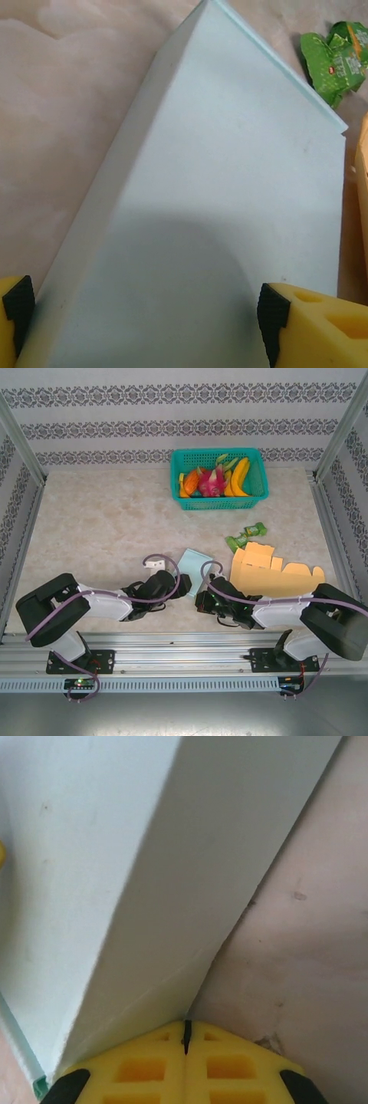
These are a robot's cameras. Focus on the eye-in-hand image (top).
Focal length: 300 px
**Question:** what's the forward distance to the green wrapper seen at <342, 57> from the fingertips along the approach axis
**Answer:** Roughly 20.2cm ahead of the tips.

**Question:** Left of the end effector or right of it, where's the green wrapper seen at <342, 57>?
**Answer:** Pretty sure it's right.

